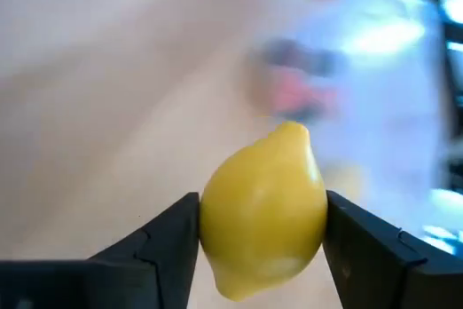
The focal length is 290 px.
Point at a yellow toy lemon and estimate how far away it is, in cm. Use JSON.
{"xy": [263, 208], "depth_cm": 8.4}
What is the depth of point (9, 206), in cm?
12.0
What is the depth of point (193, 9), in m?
0.180
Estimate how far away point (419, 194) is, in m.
0.490
